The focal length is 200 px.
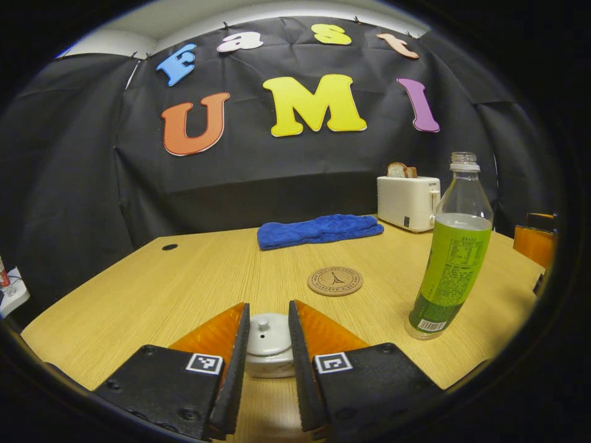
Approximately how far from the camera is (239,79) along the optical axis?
606mm

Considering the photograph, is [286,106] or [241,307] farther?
[286,106]

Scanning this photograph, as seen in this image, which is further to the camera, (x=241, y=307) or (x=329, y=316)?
(x=329, y=316)

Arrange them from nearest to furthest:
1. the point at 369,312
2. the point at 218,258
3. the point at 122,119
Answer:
the point at 369,312 < the point at 218,258 < the point at 122,119

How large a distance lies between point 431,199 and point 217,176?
27.54 inches

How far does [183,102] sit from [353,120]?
0.728 metres

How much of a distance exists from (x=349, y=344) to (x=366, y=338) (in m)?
0.125

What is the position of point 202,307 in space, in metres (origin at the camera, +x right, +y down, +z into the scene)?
(-0.133, 0.145, 0.242)

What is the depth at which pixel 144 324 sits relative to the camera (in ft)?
0.582

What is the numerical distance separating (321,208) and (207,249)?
1.351 ft

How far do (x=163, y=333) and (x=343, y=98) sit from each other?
890mm

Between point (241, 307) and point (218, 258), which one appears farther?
point (218, 258)

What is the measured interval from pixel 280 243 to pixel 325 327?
0.389 m

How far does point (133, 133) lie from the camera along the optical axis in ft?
1.919

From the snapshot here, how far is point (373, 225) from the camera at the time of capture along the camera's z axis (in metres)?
0.515

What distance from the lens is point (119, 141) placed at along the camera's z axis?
567mm

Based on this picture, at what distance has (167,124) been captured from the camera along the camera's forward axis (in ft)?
2.054

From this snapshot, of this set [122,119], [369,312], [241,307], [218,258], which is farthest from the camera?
[122,119]

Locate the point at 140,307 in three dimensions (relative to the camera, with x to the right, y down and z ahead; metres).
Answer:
(-0.245, 0.161, 0.215)

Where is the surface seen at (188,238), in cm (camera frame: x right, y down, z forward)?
(-38.3, 6.9, 63.2)

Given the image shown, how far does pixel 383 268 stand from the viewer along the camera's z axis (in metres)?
0.326

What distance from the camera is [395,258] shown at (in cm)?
35.5

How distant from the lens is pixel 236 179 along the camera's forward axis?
662 mm
